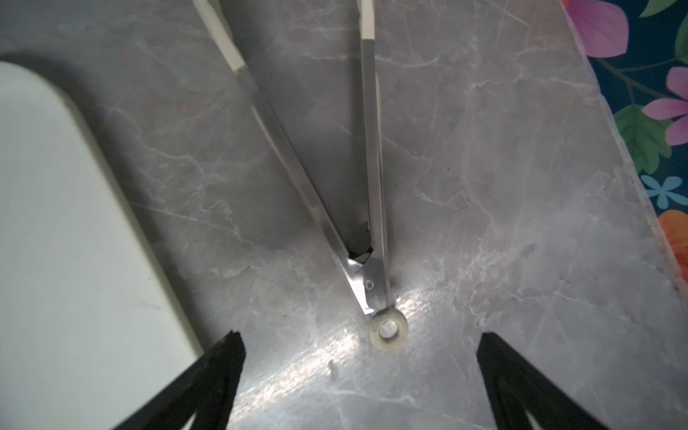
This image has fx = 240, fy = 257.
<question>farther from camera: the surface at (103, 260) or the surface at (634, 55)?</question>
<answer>the surface at (634, 55)</answer>
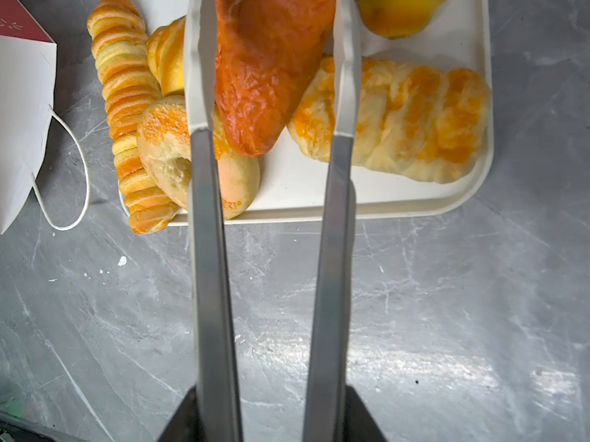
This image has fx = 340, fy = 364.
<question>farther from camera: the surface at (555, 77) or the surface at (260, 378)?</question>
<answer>the surface at (260, 378)</answer>
